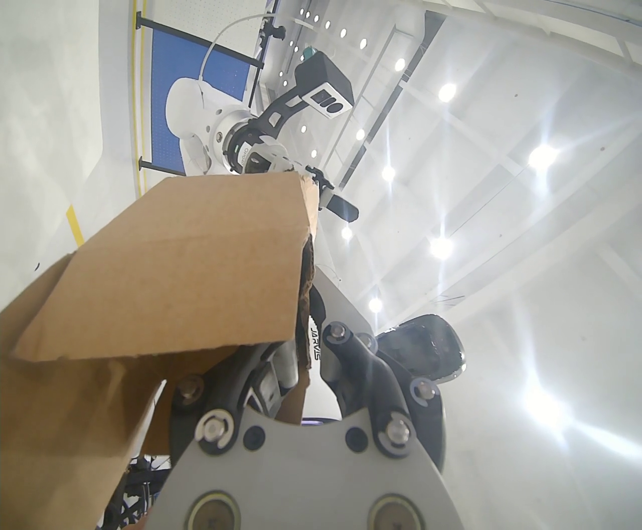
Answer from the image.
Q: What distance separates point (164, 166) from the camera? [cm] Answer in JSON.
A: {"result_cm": 306.4}
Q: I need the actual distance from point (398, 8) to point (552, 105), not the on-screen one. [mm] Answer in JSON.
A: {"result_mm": 3323}
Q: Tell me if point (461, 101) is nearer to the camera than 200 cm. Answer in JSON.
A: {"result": false}
